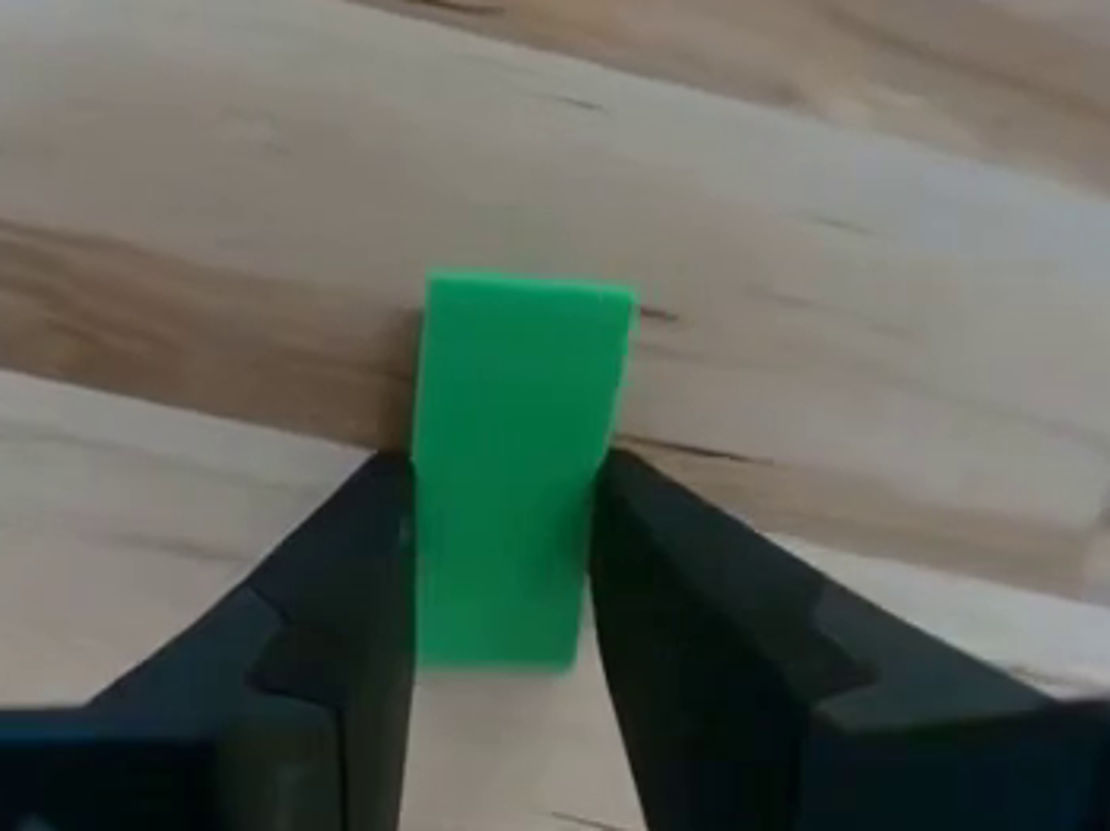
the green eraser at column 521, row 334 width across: 1.7 centimetres
